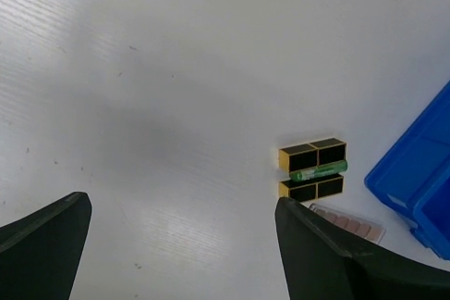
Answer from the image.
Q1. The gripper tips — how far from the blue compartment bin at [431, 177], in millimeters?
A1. ~363 mm

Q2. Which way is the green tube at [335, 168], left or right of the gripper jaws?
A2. Right

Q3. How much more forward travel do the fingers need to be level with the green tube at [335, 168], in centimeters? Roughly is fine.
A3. ~18 cm

